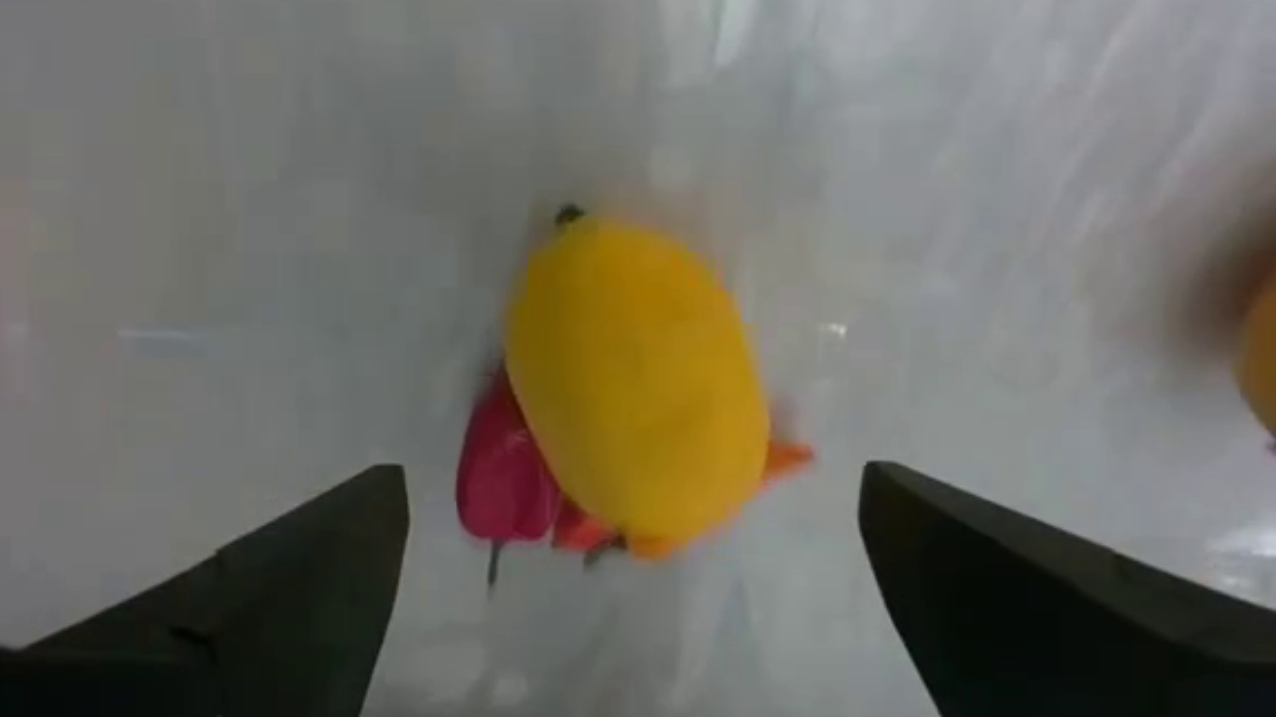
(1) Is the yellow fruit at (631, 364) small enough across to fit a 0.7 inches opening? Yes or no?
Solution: No.
